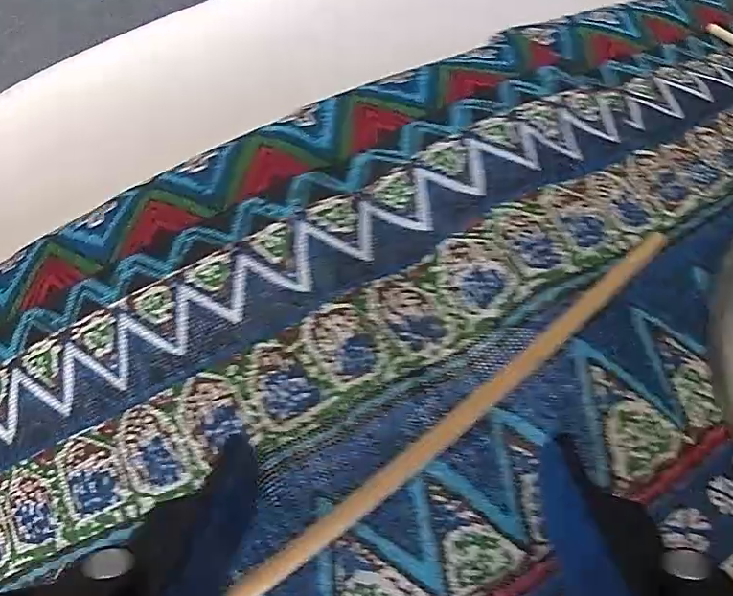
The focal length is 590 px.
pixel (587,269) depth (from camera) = 0.146 m
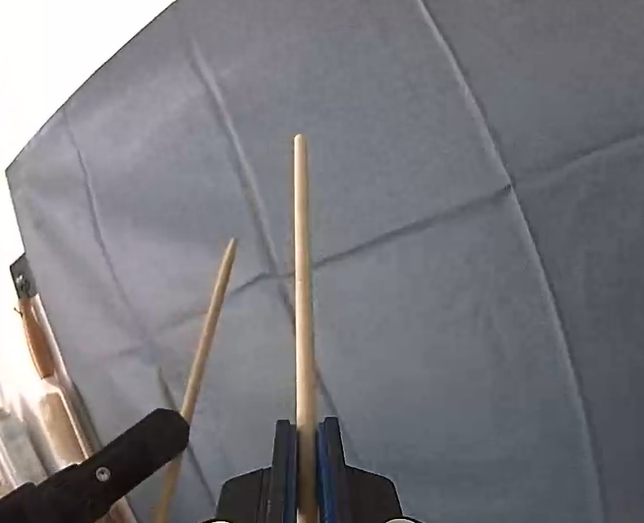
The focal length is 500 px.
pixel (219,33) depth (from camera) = 0.429 m
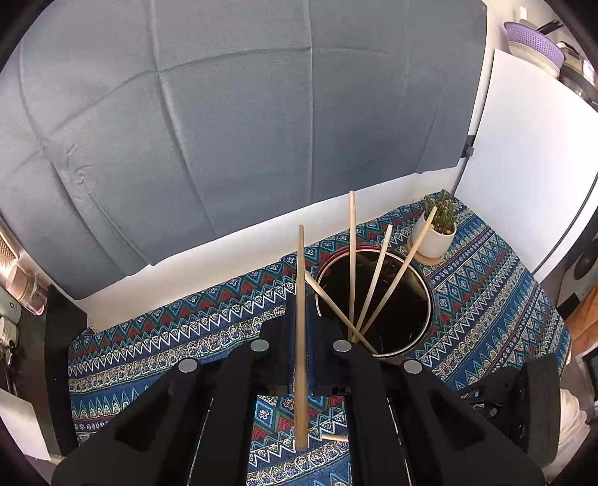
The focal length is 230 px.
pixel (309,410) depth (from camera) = 0.235 m
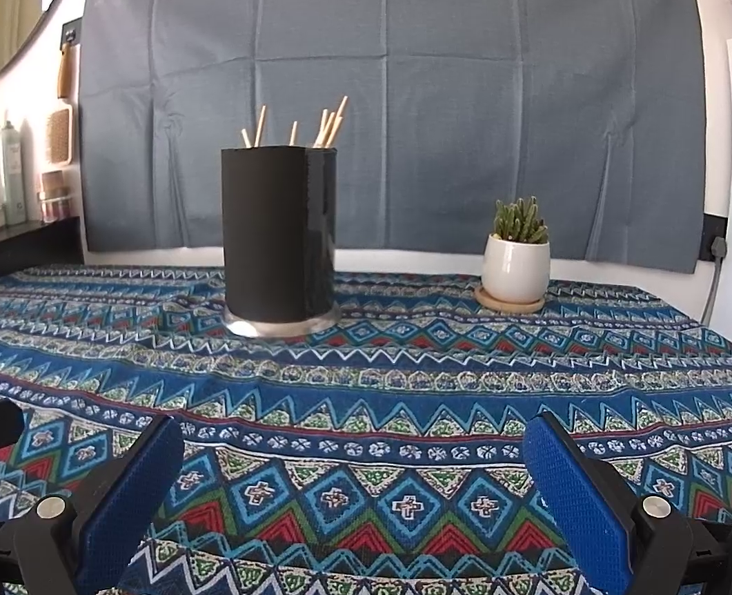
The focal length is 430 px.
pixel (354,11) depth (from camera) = 0.548 m
